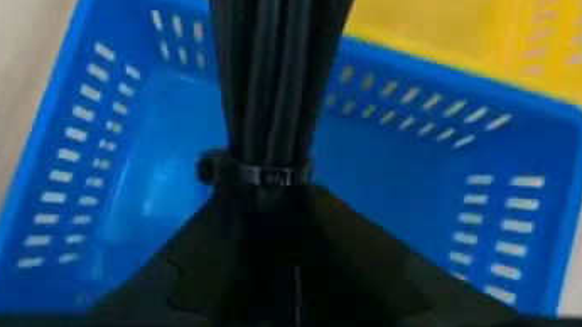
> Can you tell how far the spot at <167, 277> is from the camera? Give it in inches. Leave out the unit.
2.7
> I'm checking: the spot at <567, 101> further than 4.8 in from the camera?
Yep.
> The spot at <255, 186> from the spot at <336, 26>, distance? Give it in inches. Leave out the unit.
1.3
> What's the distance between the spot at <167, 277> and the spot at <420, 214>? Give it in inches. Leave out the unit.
6.2
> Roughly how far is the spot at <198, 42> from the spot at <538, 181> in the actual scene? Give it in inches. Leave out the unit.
4.5
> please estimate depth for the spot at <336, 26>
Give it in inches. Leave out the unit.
3.8
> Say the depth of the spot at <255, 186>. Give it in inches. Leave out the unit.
3.8
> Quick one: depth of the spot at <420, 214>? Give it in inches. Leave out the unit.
8.4
